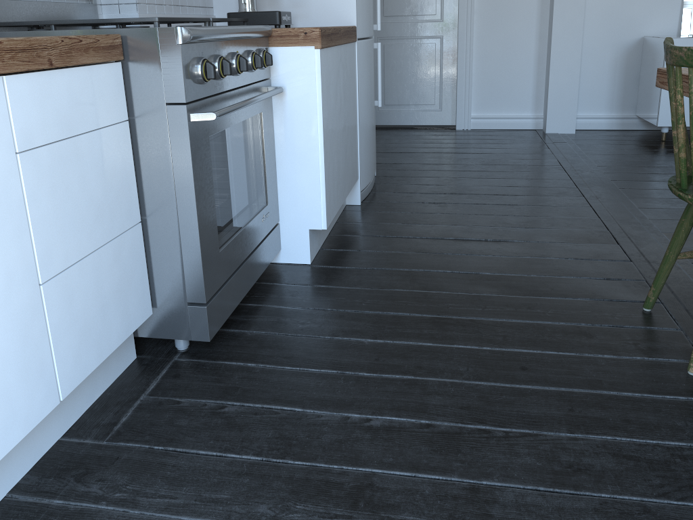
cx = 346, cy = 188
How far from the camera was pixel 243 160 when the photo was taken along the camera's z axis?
6.16ft

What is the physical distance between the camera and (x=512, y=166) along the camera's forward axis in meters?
3.74

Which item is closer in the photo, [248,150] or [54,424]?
[54,424]

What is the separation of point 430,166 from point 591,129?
1.84 metres

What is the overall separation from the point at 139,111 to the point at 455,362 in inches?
41.4

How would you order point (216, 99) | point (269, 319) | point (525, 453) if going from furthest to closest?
point (269, 319)
point (216, 99)
point (525, 453)

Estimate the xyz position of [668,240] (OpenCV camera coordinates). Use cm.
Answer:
(131, 21, 243)

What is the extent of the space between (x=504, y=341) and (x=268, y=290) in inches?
32.2

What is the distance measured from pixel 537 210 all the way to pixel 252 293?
4.93ft

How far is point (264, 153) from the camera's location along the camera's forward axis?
6.80 ft

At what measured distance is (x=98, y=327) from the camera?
1371 mm

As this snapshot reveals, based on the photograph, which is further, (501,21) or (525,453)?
(501,21)

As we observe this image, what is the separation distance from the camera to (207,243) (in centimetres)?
160

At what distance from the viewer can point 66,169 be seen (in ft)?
4.09

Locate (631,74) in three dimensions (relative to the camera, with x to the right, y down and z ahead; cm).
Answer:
(226, -91, 472)

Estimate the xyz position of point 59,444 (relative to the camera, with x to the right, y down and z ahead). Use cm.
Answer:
(-64, 57, 133)

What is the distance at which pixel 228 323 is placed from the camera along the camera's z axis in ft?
6.09

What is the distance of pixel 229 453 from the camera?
129 cm

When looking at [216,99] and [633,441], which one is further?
[216,99]

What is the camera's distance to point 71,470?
125 centimetres

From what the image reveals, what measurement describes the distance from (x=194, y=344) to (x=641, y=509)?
1180 millimetres

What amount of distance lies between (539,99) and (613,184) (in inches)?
70.4

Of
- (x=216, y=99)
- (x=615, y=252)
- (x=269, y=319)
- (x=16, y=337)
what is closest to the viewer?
(x=16, y=337)
